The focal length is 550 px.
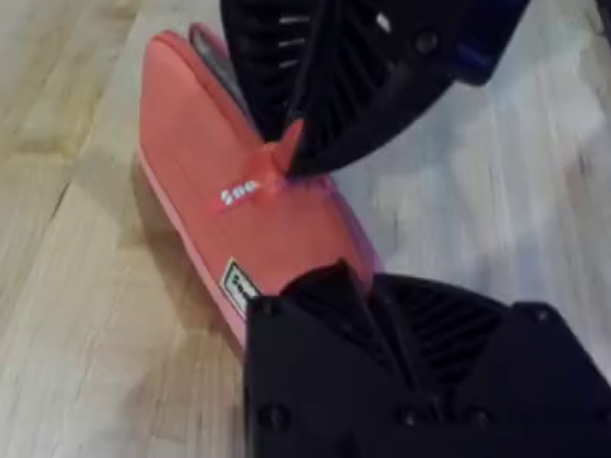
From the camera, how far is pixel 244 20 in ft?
0.554

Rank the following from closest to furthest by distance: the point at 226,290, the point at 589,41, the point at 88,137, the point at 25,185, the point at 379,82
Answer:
the point at 379,82
the point at 226,290
the point at 25,185
the point at 88,137
the point at 589,41

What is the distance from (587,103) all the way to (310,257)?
0.317m

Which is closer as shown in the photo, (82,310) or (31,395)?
(31,395)

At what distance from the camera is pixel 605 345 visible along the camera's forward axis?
32.4 centimetres

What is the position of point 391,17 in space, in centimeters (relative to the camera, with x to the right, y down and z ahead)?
(2.0, -5.0, 13.3)

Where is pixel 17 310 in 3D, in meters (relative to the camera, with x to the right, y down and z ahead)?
(-0.162, 0.046, 0.295)

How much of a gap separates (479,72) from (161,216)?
241mm

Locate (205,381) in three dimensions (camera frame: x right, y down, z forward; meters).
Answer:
(-0.053, 0.080, 0.287)

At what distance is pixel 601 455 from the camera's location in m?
0.111

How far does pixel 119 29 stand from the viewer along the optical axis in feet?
1.402

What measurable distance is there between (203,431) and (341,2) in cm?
21.3

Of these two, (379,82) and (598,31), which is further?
(598,31)

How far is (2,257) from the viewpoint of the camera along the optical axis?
311mm

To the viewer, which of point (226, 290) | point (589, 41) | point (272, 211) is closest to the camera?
point (272, 211)

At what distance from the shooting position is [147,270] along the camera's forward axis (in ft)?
1.039

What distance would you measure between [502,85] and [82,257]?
0.323 m

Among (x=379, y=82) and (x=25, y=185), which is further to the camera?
(x=25, y=185)

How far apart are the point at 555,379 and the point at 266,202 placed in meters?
0.111

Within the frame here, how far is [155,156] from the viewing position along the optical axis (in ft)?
0.831

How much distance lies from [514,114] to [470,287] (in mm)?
149

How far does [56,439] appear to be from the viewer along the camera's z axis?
26.3 centimetres

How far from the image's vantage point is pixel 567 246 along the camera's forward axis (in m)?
0.357
